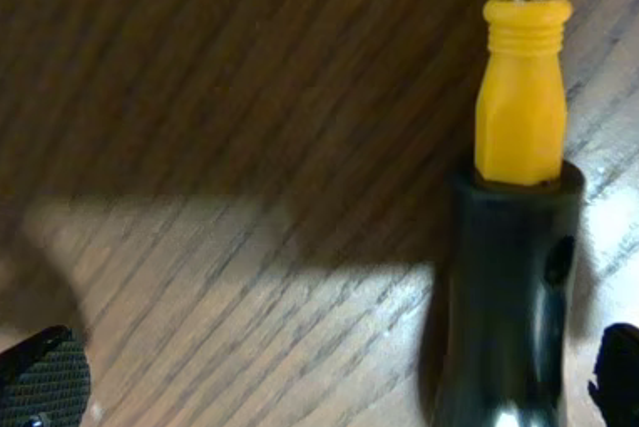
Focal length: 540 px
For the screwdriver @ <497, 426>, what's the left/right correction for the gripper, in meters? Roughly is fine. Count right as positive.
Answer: 0.03
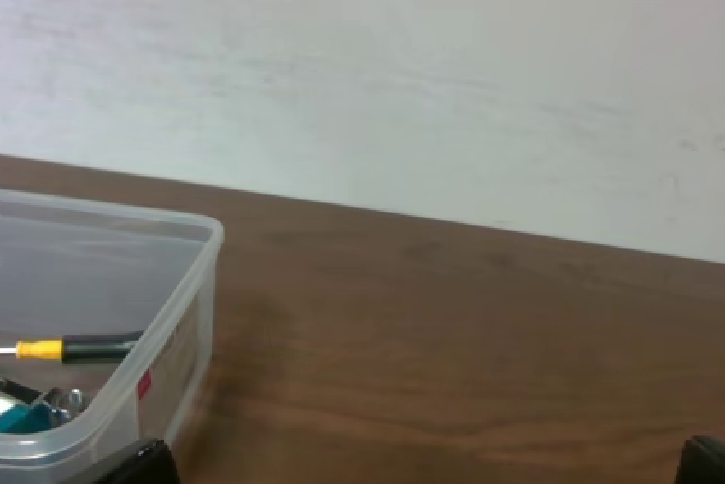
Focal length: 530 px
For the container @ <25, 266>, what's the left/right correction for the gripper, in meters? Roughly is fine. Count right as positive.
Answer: -0.25
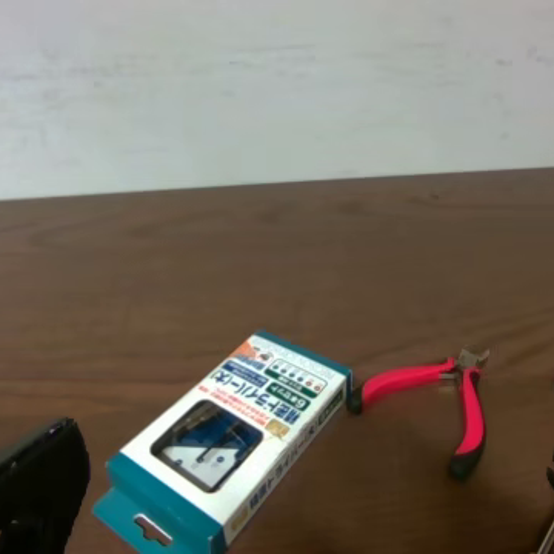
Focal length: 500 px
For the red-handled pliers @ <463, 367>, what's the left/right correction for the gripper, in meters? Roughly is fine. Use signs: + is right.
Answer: 0.10
